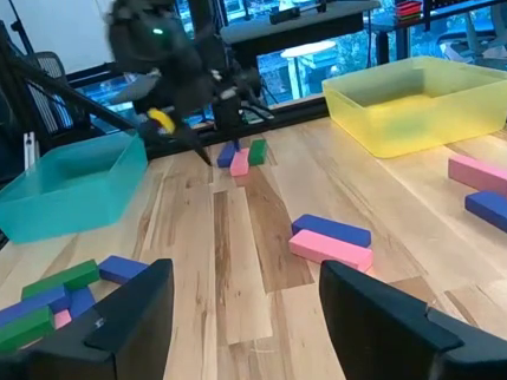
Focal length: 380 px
Horizontal move in the image needed to bring the purple-blue block at (53, 297) to the pink block at (470, 172): right.
Vertical direction of the pink block at (470, 172) from the purple-blue block at (53, 297) in the frame: up
